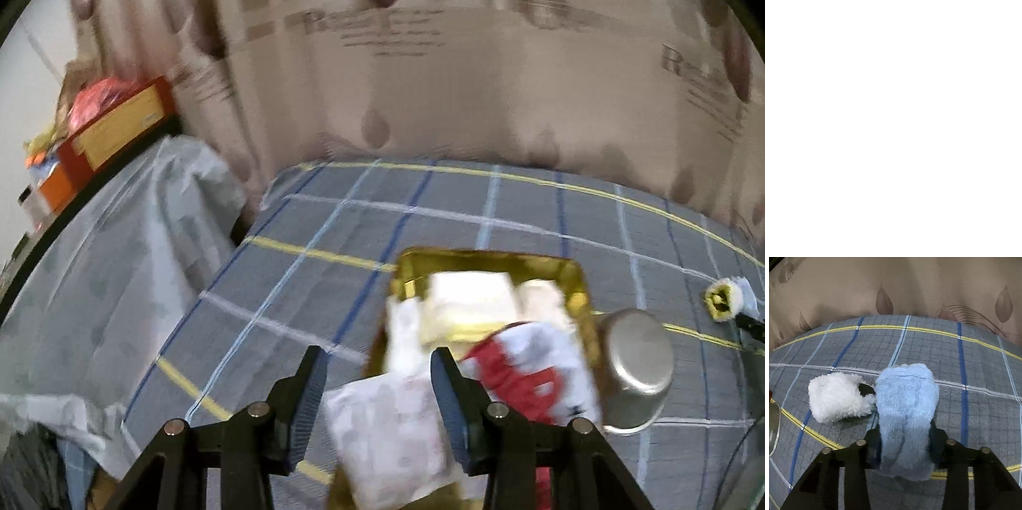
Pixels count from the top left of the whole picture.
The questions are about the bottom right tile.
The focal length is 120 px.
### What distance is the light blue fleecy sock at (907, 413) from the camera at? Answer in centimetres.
It's roughly 10 cm from the lens.

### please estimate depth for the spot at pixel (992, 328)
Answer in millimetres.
It's 187 mm away.

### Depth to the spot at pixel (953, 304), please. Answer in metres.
About 0.18 m.

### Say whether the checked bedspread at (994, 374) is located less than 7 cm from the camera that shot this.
no

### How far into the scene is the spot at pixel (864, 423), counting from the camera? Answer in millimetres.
I'd say 126 mm.

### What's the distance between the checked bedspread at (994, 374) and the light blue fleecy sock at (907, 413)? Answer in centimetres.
Somewhere around 16 cm.

